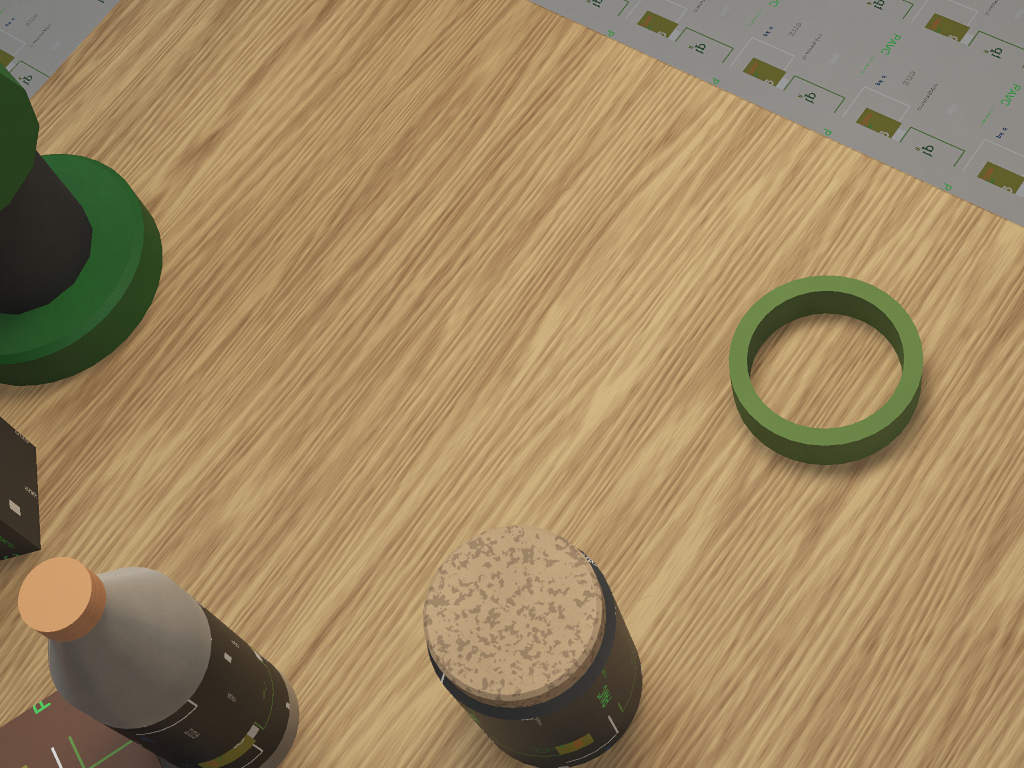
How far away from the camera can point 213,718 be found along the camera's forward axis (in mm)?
677

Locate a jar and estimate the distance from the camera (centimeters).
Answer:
(533,646), 63.4 centimeters

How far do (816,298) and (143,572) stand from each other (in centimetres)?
36.0

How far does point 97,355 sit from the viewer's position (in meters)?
0.87

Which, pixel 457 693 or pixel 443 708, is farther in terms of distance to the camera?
pixel 443 708

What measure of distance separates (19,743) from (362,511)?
7.88 inches

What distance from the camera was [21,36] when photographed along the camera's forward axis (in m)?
2.10

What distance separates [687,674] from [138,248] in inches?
15.14

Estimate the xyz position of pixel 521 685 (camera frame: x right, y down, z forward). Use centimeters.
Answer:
(0.4, 12.1, 62.8)

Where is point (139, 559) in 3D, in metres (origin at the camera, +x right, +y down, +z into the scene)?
(-0.196, 0.092, 0.820)

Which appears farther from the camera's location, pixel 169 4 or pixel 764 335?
pixel 169 4

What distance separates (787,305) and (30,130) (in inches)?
15.06

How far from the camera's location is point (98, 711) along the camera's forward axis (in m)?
0.63

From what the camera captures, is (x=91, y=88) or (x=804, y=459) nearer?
(x=804, y=459)

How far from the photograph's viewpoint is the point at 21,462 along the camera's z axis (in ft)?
2.75

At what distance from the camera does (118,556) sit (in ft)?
2.70

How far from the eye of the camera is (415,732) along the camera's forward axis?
2.458ft

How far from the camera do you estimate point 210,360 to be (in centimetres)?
86.6
